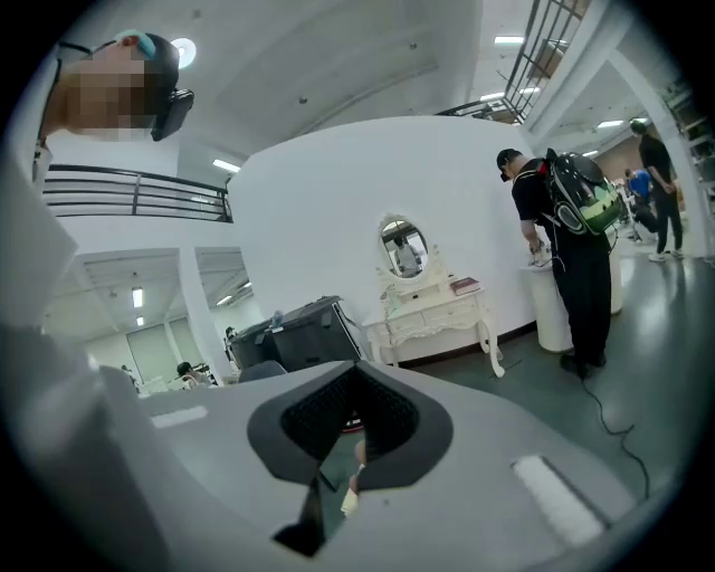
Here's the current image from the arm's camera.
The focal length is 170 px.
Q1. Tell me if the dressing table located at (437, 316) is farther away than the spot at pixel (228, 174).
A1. no

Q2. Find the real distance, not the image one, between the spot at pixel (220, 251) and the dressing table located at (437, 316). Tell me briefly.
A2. Around 3.16 m.

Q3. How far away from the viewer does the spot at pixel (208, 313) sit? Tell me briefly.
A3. About 1.75 m from the camera.

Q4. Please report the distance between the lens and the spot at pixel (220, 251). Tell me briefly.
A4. Roughly 2.32 m from the viewpoint.

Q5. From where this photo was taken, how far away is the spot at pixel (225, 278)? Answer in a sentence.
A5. I'd say 4.43 m.

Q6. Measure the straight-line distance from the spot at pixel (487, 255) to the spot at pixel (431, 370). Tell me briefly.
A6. About 1.25 m apart.

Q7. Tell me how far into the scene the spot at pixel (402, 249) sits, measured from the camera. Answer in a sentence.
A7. It's about 1.63 m away.

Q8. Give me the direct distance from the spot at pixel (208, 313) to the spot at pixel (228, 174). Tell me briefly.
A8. Around 4.86 m, point to point.

